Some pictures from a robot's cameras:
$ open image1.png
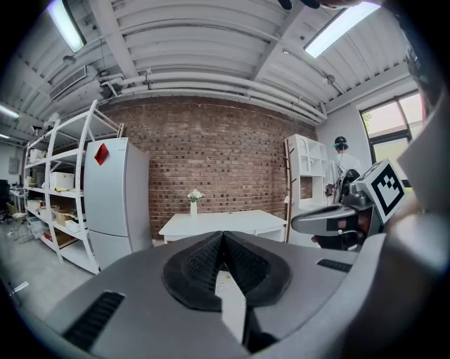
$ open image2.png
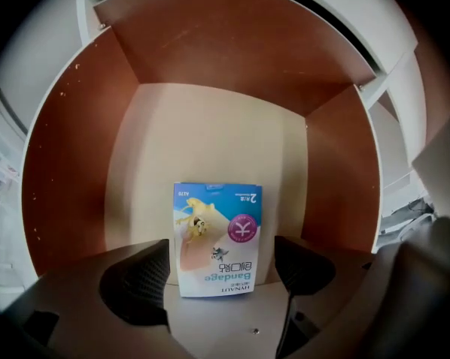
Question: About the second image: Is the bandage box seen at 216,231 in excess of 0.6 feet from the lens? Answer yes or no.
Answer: no

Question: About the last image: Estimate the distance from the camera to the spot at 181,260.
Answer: ~0.3 feet

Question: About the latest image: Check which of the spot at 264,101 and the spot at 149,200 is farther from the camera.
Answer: the spot at 264,101

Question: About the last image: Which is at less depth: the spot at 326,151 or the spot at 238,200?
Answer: the spot at 238,200

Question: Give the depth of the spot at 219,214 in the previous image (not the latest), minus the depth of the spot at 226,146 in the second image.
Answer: 4.0 feet

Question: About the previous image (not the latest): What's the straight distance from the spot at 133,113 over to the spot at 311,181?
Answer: ~11.3 feet

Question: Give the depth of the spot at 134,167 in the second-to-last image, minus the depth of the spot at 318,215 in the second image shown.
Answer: 2.4 feet

